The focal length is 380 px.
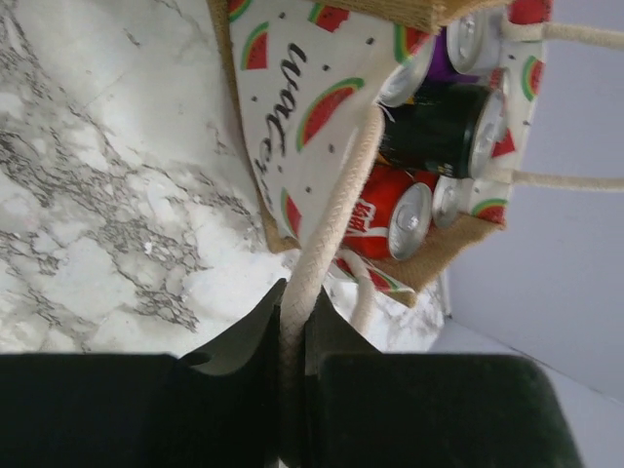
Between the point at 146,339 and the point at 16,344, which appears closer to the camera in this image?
the point at 16,344

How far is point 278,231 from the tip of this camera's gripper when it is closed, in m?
0.20

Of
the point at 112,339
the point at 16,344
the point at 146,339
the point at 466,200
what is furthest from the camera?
the point at 466,200

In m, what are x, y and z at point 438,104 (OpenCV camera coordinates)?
(0.072, -0.078, 0.222)

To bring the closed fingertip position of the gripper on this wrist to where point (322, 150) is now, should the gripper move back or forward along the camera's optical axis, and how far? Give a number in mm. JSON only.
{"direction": "forward", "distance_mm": 44}

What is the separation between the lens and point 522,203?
18.94 inches

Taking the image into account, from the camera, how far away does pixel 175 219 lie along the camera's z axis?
0.879 feet

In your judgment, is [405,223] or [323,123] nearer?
[323,123]

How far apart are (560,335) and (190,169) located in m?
0.66

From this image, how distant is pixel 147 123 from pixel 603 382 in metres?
0.81

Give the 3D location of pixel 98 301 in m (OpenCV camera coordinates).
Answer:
(-0.142, 0.041, 0.248)

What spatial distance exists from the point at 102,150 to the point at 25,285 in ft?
0.29

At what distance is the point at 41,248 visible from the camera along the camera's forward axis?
0.21 metres

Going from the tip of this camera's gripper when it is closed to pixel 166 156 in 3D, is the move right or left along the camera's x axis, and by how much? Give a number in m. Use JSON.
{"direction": "left", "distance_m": 0.090}

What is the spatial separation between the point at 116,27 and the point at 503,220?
0.29 meters

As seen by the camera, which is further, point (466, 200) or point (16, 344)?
point (466, 200)

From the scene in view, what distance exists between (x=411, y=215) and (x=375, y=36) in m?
0.12

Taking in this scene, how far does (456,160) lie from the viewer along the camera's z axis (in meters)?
0.22

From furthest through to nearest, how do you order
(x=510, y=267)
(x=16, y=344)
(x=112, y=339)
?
(x=510, y=267) > (x=112, y=339) > (x=16, y=344)

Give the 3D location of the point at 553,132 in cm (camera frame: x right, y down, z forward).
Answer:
(24.2, -10.9, 38.4)

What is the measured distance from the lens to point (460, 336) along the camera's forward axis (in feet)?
2.77

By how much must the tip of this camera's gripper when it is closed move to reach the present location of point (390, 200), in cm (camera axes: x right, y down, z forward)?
(5.4, -4.3, 9.0)

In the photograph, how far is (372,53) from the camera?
170 millimetres

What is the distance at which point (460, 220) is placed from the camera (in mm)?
312

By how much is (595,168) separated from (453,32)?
0.27 metres

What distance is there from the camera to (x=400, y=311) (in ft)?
2.03

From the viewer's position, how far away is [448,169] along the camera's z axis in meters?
0.23
